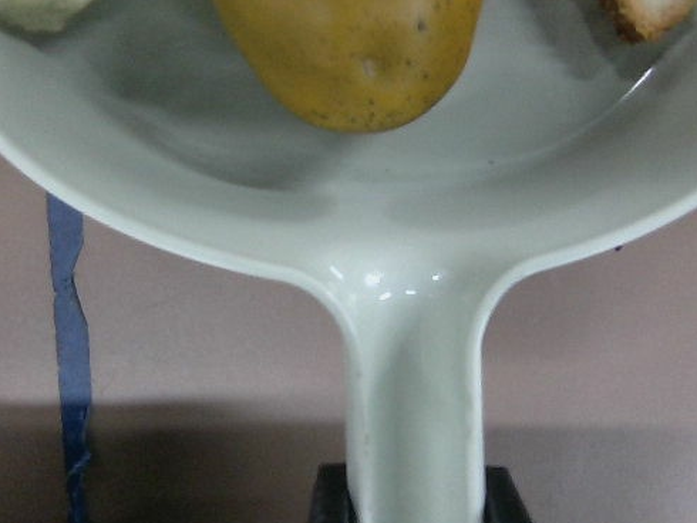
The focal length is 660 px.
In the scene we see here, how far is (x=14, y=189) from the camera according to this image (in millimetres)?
202

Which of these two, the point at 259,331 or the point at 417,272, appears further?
the point at 259,331

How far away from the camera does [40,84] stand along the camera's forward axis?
154 mm

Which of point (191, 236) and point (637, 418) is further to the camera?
point (637, 418)

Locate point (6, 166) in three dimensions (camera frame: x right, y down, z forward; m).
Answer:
(-0.102, -0.028, 0.200)

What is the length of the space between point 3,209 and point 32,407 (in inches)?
2.58

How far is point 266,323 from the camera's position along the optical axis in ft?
0.708

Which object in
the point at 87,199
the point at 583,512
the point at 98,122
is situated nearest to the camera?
the point at 87,199

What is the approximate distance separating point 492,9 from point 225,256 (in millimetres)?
104

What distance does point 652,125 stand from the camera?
0.168 metres

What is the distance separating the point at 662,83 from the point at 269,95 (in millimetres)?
106

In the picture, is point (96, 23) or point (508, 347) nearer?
point (96, 23)

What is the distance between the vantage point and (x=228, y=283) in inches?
8.34

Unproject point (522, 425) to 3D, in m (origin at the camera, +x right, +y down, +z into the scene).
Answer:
(0.061, 0.058, 0.230)

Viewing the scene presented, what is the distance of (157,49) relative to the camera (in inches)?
6.84

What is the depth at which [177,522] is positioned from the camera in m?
0.232

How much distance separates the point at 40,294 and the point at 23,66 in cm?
8.3

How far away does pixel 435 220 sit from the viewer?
159 mm

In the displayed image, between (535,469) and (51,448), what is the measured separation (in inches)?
6.58

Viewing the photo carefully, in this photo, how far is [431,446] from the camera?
0.461ft

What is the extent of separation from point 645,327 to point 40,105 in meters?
0.194

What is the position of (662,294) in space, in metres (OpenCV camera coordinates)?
(0.106, 0.011, 0.220)

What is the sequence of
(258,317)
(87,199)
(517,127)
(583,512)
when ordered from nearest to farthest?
(87,199)
(517,127)
(258,317)
(583,512)
